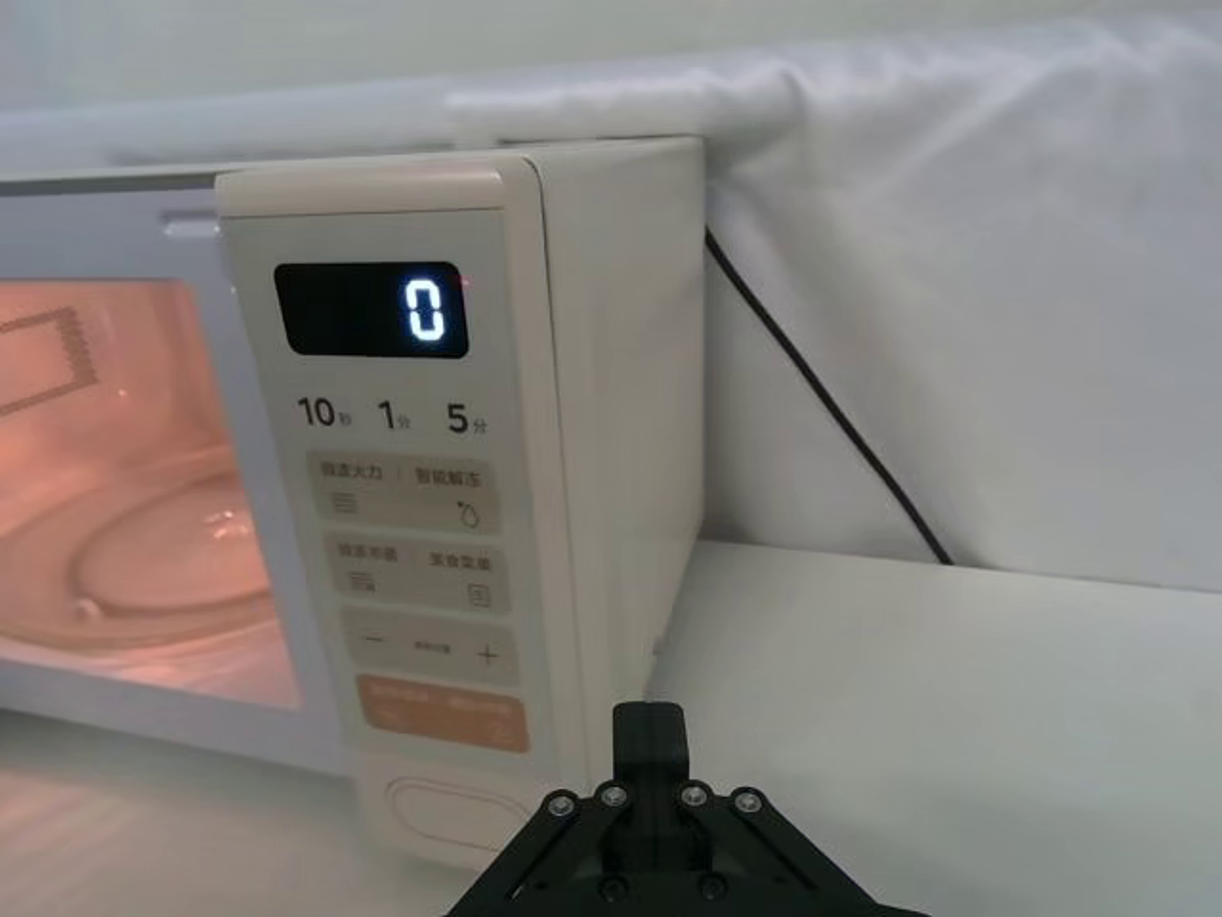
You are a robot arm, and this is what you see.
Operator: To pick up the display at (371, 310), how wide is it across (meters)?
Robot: I'd estimate 0.024 m.
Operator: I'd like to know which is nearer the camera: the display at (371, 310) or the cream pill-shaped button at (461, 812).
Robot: That would be the display.
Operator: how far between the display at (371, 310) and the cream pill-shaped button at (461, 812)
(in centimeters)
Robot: Roughly 17.5 cm in a straight line.
